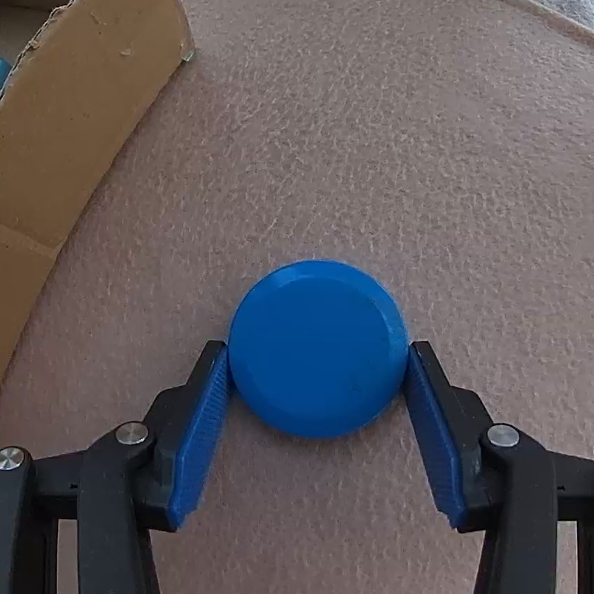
<question>Quick check: width of the blue round lid near column 315, row 336, in centimetres? Answer in JSON.</question>
<answer>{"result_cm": 4.9}</answer>
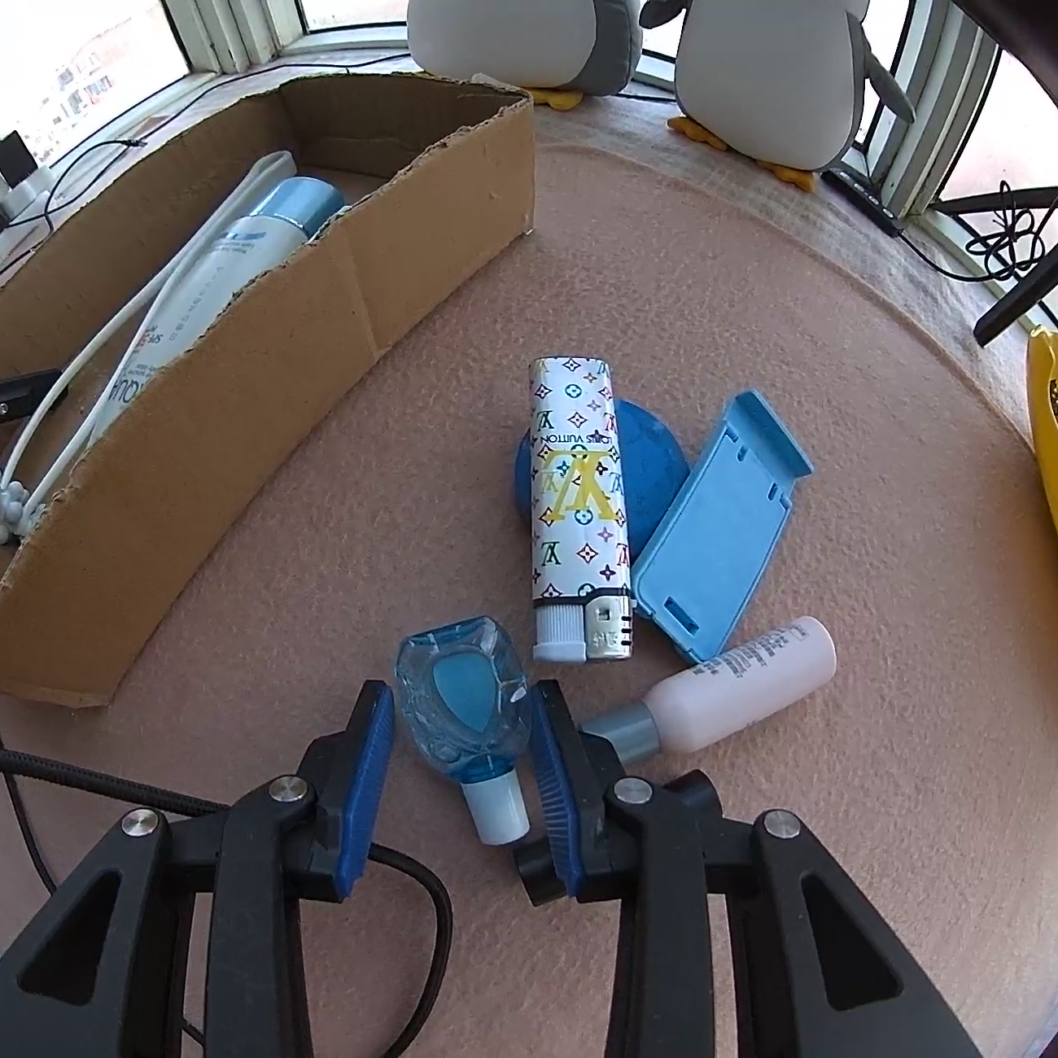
<question>Quick check: width of the patterned lighter, in centimetres? Answer in JSON.</question>
<answer>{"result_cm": 2.2}</answer>
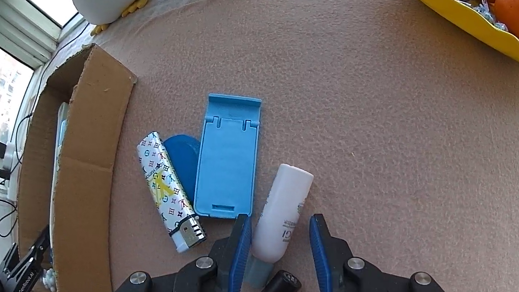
<question>Quick check: width of the small white bottle, in centimetres? Answer in JSON.</question>
<answer>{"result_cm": 1.9}</answer>
